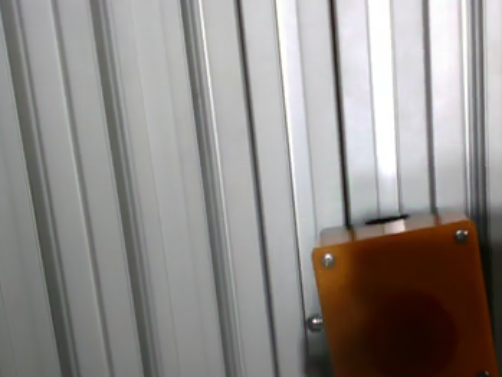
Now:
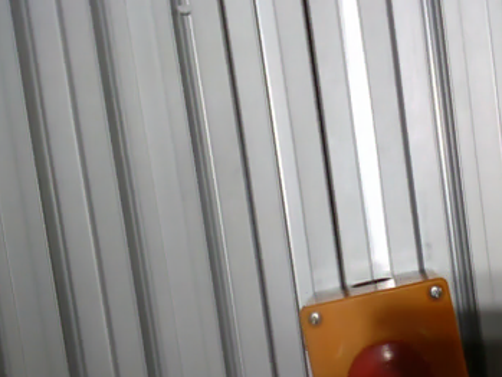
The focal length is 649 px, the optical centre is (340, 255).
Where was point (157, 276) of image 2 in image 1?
[145, 211]
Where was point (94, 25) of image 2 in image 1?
out of view
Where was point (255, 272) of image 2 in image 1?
[253, 206]
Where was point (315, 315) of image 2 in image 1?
[329, 257]
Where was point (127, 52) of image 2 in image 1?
out of view
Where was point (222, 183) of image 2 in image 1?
[213, 106]
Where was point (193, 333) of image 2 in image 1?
[187, 271]
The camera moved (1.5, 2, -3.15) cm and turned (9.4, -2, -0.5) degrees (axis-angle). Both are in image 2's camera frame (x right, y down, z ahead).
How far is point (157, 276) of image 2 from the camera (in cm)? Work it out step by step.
Match in image 1: (145, 211)
Lens distortion: small
Without the rotation = (145, 211) rotated by (-9.4, 2, 0.5) degrees = (169, 316)
Disparity in y = 316 - 276 = 40 px
Pixels from centre = 316 - 255 = 61 px
Depth = (focal length * move down - pixels from centre * move ahead) / disparity = (649 * 2 - 61 * (-3.15)) / 40 = (1298 - (-192.15)) / 40 = 1490.15 / 40 = 37.3 cm
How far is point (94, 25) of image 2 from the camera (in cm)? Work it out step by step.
Match in image 1: out of view, so can't triangulate
Estimated depth ≈ 36.3 cm
